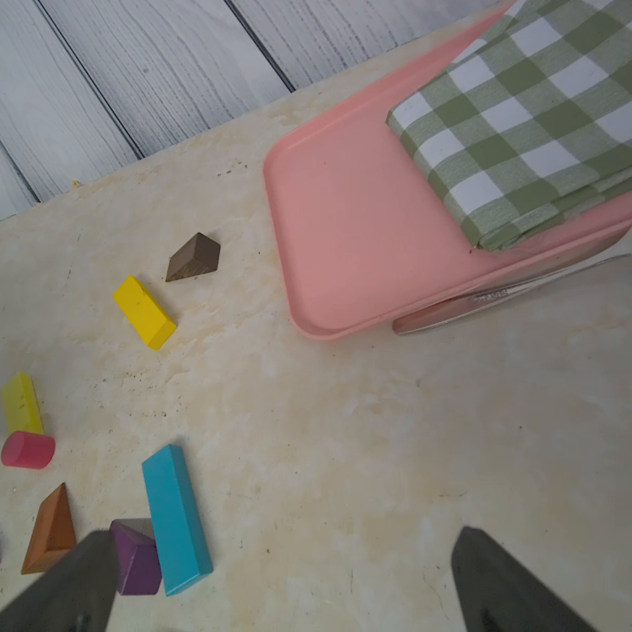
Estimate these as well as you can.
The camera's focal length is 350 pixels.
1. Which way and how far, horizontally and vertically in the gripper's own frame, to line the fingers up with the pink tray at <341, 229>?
Shift 42 mm right and 30 mm up.
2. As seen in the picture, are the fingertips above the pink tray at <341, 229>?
No.
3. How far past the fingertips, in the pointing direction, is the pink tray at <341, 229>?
The pink tray at <341, 229> is 237 mm ahead.
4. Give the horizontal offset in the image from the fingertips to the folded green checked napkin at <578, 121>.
182 mm right, more or less.
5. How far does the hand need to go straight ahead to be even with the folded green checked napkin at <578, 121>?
Something like 197 mm.
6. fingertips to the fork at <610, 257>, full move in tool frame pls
Move the gripper 181 mm right, 35 mm up and 137 mm forward.
